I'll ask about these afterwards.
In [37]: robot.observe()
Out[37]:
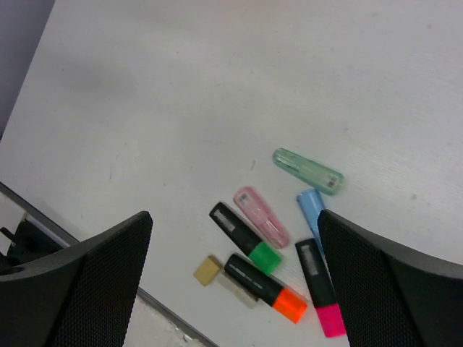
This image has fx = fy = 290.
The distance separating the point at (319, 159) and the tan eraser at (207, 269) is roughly 192mm.
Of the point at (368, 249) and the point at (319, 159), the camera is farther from the point at (319, 159).
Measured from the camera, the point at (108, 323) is 100mm away.
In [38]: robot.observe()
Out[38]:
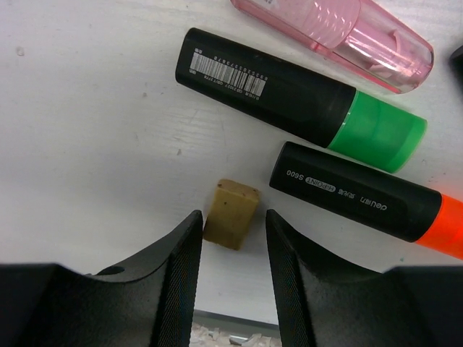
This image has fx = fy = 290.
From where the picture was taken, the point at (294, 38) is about 112mm away.
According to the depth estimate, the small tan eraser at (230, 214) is 140mm from the camera.
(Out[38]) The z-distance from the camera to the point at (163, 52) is 127mm.
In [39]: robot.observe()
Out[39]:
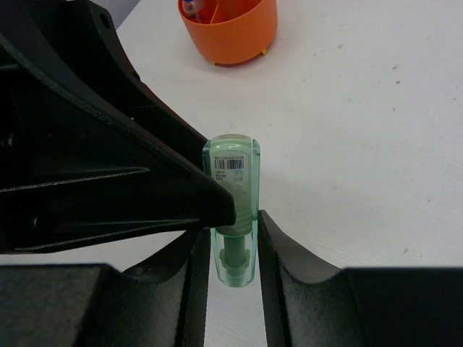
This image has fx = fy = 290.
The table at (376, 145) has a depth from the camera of 360mm.
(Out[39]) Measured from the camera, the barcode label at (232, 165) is 127mm away.
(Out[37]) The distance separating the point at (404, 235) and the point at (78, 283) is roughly 311mm.
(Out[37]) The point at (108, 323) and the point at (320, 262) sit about 257mm from each other.
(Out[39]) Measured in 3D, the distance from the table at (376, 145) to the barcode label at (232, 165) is 296mm.
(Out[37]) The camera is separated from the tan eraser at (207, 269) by 355mm.
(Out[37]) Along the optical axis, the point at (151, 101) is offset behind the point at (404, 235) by 116mm.
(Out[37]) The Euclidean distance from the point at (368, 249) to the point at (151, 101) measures 385mm.
